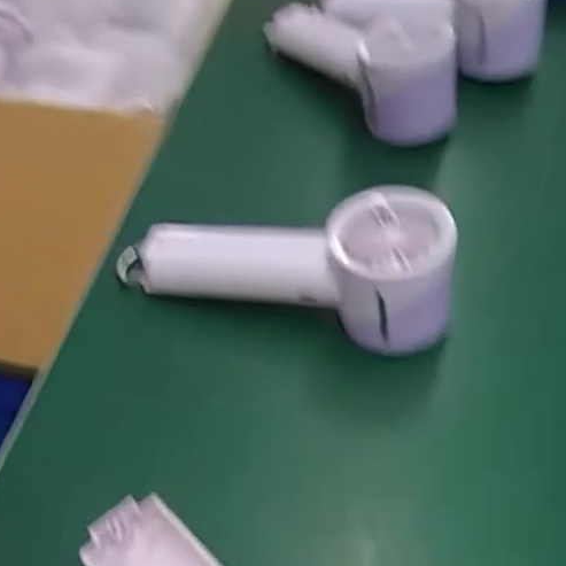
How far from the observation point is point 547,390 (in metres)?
0.678

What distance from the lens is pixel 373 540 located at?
0.731m

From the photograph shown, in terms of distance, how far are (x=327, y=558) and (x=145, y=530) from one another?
460 millimetres

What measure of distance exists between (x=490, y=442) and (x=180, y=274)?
16.53 inches

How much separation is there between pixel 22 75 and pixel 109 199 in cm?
25.5

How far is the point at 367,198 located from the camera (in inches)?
15.63

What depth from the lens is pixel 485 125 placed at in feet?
1.853

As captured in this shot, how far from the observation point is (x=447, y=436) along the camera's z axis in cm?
70.6

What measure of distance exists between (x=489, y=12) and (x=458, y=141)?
0.296 ft

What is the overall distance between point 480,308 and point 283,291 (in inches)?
12.23

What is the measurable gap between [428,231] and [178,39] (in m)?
0.511

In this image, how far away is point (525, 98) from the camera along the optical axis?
56.3cm

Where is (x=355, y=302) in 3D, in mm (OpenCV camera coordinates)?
(36, 12, 375)

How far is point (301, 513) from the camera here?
0.724m

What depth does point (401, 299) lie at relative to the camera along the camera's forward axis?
35.5 cm

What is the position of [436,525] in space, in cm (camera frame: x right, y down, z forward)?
(15.6, 25.1, 72.7)

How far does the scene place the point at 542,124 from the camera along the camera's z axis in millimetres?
595

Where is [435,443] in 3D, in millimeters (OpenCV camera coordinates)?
(150, 162, 709)
